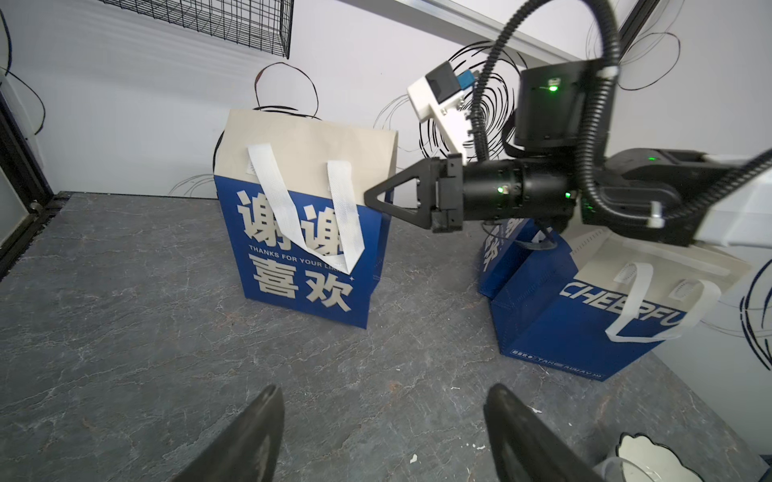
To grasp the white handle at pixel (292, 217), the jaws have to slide left.
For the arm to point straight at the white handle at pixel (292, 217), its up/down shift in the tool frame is 1.1 in down.
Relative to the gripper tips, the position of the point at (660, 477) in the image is lower.
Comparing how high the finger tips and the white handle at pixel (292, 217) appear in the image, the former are lower.
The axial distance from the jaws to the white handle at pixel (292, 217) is 9.1 in.
